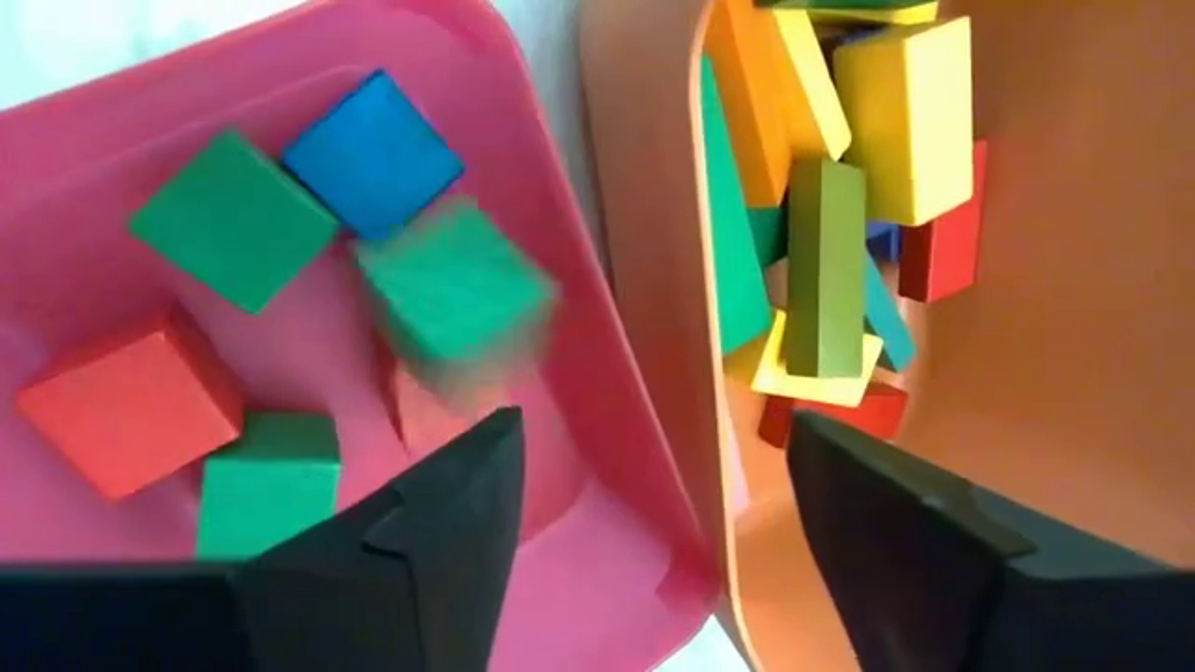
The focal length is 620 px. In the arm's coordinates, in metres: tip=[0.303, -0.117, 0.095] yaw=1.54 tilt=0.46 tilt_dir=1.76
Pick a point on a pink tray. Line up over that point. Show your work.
Pink tray: at (559, 355)
Spot straight below the gripper: (526, 347)
Gap right in the picture ≈ 0.017 m
Gap up in the picture ≈ -0.009 m
Picture right, in the arm's axes = (cos(yaw), sin(yaw)) = (cos(1.54), sin(1.54)) = (0.031, 1.000)
Picture up, in the arm's axes = (-sin(yaw), cos(yaw)) = (-1.000, 0.031)
Move = gap right * picture right + gap up * picture up = 0.017 * (0.031, 1.000) + (-0.009) * (-1.000, 0.031) = (0.010, 0.017) m
Goal = tip + move = (0.303, -0.117) + (0.010, 0.017) = (0.313, -0.100) m
Length of the move = sqrt(0.010^2 + 0.017^2) = 0.01972 m
Lined up to begin with (within 0.02 m)? 0.01972 < 0.02, so yes
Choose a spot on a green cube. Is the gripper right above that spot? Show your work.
Green cube: at (458, 290)
Spot straight below the gripper: (526, 347)
Gap right in the picture ≈ -0.022 m
Gap up in the picture ≈ 0.020 m
Picture right, in the arm's axes = (cos(yaw), sin(yaw)) = (cos(1.54), sin(1.54)) = (0.031, 1.000)
Picture up, in the arm's axes = (-sin(yaw), cos(yaw)) = (-1.000, 0.031)
Move = gap right * picture right + gap up * picture up = -0.022 * (0.031, 1.000) + 0.020 * (-1.000, 0.031) = (-0.021, -0.021) m
Goal = tip + move = (0.303, -0.117) + (-0.021, -0.021) = (0.282, -0.138) m
Length of the move = sqrt((-0.021)^2 + (-0.021)^2) = 0.030 m
Lined up (within 0.02 m)? 0.030 >= 0.02, so no
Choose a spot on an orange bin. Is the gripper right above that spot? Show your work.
Orange bin: at (1046, 374)
Spot straight below the gripper: (526, 347)
Gap right in the picture ≈ 0.214 m
Gap up in the picture ≈ -0.031 m
Picture right, in the arm's axes = (cos(yaw), sin(yaw)) = (cos(1.54), sin(1.54)) = (0.031, 1.000)
Picture up, in the arm's axes = (-sin(yaw), cos(yaw)) = (-1.000, 0.031)
Move = gap right * picture right + gap up * picture up = 0.214 * (0.031, 1.000) + (-0.031) * (-1.000, 0.031) = (0.038, 0.213) m
Goal = tip + move = (0.303, -0.117) + (0.038, 0.213) = (0.341, 0.096) m
Length of the move = sqrt(0.038^2 + 0.213^2) = 0.216 m
Lined up (within 0.02 m)? 0.216 >= 0.02, so no
